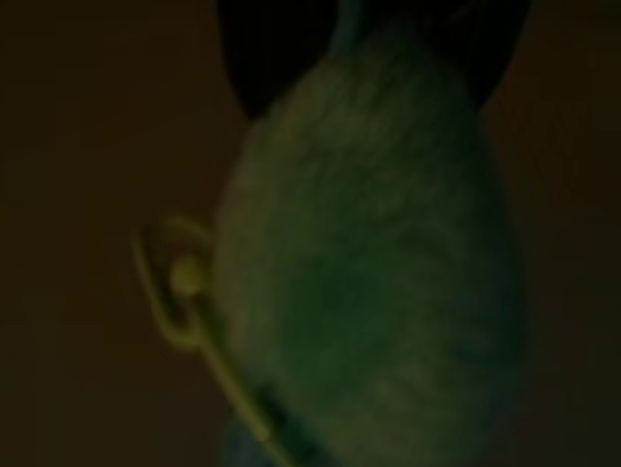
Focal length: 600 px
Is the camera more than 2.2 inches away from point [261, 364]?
yep
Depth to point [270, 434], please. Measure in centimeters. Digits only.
7.5
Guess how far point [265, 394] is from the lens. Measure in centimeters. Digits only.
7.6
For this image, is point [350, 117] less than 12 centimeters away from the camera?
yep
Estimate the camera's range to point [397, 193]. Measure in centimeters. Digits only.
6.8
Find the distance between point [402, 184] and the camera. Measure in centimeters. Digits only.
6.8
